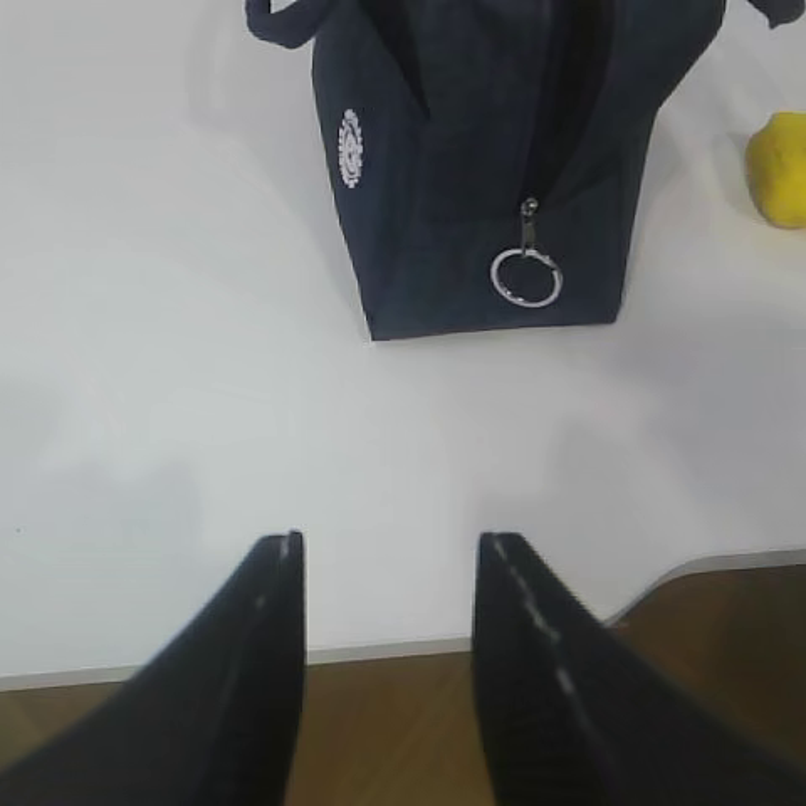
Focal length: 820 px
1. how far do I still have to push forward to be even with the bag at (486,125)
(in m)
around 0.223 metres
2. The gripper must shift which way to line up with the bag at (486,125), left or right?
right
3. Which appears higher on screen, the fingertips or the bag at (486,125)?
the bag at (486,125)
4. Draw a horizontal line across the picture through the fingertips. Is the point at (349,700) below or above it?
below
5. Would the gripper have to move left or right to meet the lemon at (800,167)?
right
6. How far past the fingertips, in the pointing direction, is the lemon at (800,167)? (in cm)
around 34.2 centimetres
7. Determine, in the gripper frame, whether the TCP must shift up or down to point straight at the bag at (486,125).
up
